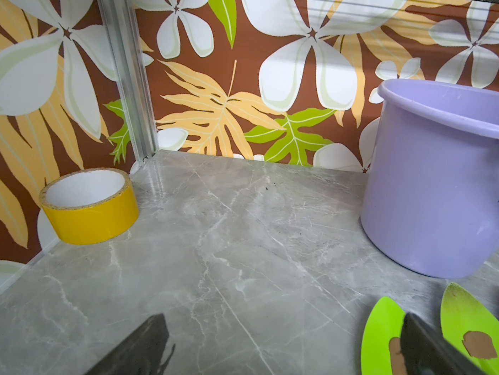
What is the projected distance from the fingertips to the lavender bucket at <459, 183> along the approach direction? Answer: Approx. 13.3 centimeters.
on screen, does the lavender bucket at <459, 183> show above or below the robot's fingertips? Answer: Above.
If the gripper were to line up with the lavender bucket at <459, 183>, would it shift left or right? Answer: Right.
